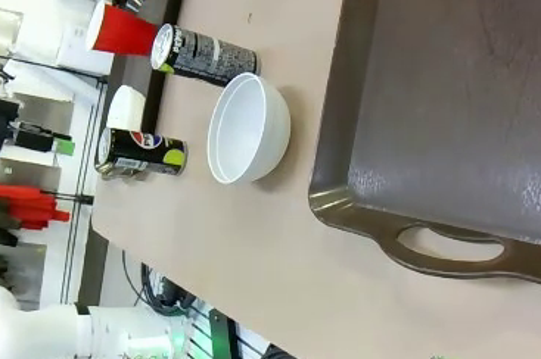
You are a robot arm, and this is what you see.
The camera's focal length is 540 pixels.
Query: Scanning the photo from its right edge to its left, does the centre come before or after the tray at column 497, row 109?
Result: after
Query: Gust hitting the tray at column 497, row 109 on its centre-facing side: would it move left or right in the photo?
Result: right
